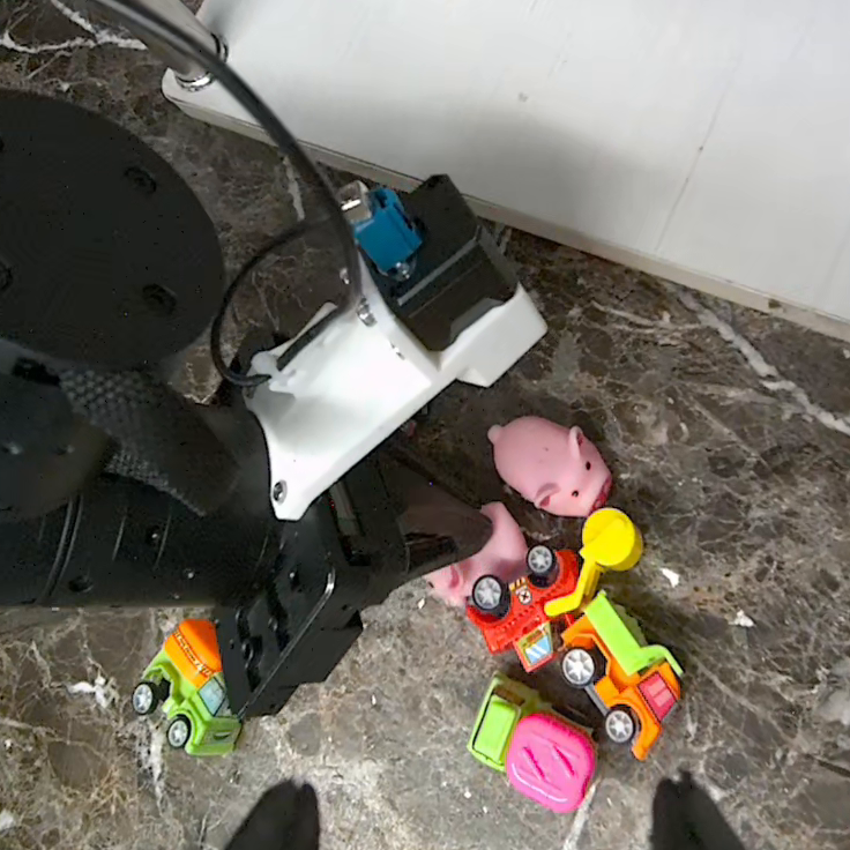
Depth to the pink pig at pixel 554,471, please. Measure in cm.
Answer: 30.1 centimetres
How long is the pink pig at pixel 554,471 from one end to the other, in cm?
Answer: 4.7 centimetres
